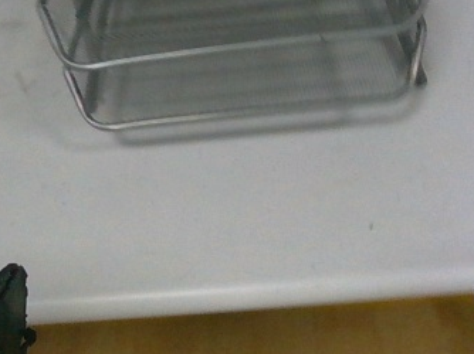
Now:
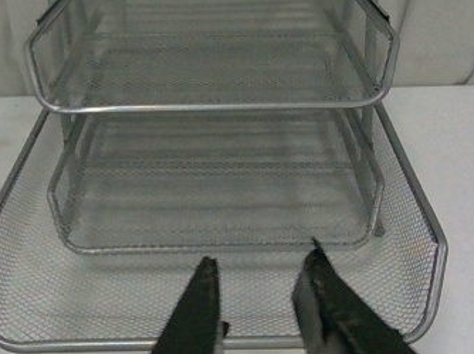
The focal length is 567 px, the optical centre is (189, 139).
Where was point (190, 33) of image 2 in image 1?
out of view
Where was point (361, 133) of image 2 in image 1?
out of view
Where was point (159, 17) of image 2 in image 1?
out of view
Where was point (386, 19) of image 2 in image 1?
out of view
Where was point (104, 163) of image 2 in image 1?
[124, 34]
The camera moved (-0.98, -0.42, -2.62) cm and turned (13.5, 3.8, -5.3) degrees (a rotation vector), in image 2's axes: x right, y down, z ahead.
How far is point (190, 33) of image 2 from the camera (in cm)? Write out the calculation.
Match in image 1: out of view, so can't triangulate
Estimated depth ≈ 69.8 cm
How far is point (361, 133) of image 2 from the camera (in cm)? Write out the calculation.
Match in image 1: out of view, so can't triangulate
Estimated depth ≈ 44.0 cm
